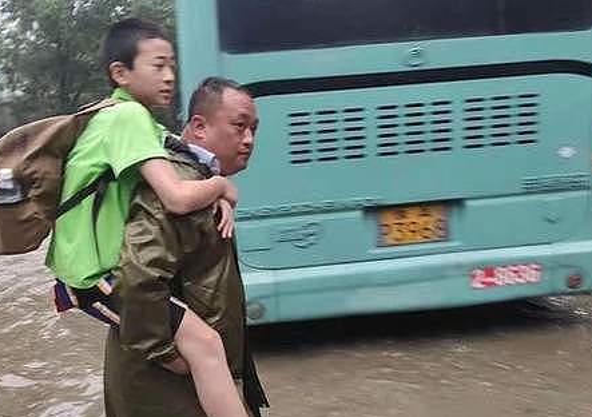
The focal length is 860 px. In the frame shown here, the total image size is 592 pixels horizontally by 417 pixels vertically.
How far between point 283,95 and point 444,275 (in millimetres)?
1498

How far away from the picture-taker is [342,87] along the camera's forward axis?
5151mm

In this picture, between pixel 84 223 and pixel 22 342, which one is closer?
pixel 84 223

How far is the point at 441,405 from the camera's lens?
4.67 metres

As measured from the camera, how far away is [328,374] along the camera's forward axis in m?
5.32

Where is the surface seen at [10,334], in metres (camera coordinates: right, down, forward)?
(-2.32, 1.02, 6.88)

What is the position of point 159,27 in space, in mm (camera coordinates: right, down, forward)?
(-385, -511, 2442)

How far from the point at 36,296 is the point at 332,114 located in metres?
4.43

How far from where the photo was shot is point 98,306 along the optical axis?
230 cm

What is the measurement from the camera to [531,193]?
5413 millimetres

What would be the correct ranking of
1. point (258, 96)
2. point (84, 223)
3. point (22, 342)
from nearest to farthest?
point (84, 223)
point (258, 96)
point (22, 342)

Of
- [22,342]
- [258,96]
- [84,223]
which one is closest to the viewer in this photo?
[84,223]

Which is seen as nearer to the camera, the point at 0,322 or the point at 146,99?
the point at 146,99

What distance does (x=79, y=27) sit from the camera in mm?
33124

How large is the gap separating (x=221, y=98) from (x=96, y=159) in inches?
14.9

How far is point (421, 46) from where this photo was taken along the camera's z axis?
5212mm

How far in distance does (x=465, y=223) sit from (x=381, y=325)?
1333mm

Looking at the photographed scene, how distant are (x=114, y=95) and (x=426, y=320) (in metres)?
4.50

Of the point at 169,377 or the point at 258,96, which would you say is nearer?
the point at 169,377

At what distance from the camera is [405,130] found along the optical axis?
524 centimetres

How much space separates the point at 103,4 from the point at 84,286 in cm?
3249

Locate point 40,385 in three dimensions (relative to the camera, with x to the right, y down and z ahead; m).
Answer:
(-1.64, 1.14, 5.47)

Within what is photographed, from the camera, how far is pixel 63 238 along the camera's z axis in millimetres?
2296
